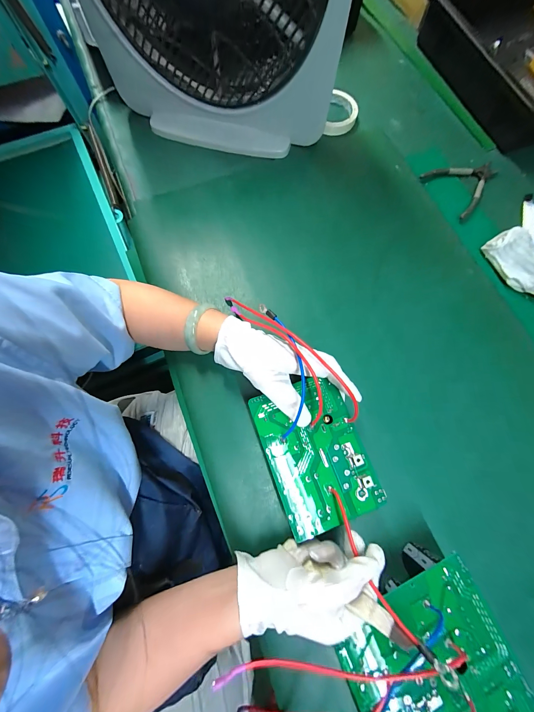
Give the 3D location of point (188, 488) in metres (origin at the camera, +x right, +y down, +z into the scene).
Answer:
(-0.134, 0.224, 0.441)

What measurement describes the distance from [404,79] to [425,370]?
0.634 metres

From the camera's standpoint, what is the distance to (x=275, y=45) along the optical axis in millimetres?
359

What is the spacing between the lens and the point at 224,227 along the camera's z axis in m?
0.469

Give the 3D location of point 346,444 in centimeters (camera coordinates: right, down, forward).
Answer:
(9.2, 10.3, 30.4)

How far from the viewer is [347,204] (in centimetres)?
44.2

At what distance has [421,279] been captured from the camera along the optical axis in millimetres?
427

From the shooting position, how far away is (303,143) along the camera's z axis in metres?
0.470

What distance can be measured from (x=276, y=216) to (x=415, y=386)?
362 mm

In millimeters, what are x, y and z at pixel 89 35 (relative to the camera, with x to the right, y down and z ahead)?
(-283, -511, 414)

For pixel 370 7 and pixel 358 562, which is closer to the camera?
pixel 358 562

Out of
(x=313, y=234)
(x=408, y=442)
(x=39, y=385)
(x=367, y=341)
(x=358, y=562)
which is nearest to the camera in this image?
(x=39, y=385)

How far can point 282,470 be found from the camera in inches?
11.70

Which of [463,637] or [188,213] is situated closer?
[463,637]

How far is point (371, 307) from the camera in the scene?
1.373 feet

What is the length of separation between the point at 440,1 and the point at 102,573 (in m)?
1.045

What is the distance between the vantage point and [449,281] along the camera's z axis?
16.83 inches

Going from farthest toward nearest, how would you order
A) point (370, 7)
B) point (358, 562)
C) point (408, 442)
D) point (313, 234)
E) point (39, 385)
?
point (370, 7), point (313, 234), point (408, 442), point (358, 562), point (39, 385)

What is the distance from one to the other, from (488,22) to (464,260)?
1.865ft

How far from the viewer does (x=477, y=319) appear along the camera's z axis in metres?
0.411

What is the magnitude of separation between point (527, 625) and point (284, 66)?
31.23 inches

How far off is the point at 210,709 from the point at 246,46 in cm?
100.1
